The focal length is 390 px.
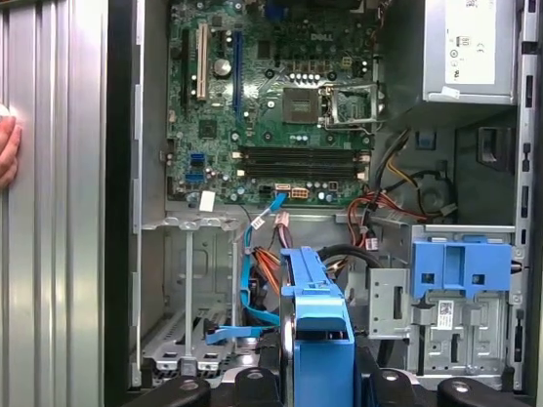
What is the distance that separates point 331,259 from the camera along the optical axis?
1.424 ft

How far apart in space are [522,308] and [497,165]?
124mm

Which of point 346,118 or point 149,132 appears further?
point 346,118

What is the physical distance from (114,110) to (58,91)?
23.5cm

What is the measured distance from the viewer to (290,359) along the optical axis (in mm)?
133

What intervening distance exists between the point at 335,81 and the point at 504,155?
215mm

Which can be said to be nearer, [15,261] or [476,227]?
[476,227]

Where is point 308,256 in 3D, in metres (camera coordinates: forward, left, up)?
(0.244, -0.023, -0.033)

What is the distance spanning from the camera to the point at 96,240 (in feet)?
1.601

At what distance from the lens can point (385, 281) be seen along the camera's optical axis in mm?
321

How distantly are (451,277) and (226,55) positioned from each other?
348 millimetres

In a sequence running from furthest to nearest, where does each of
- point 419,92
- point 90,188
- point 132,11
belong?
point 90,188, point 419,92, point 132,11

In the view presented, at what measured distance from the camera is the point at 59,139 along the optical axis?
48.7 centimetres

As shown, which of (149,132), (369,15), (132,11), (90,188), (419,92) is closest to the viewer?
(132,11)

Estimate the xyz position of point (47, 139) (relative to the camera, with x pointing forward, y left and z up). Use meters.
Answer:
(0.488, 0.278, 0.080)

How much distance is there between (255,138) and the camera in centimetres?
46.5

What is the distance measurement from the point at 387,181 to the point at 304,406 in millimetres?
379

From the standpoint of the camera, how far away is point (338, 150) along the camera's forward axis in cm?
46.0

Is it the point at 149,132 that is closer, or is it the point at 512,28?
the point at 512,28

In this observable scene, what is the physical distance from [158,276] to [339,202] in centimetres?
23.0

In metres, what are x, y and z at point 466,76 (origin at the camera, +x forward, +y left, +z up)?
(0.320, -0.166, 0.108)

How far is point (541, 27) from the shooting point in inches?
12.12

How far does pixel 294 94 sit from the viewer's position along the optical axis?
1.516 ft
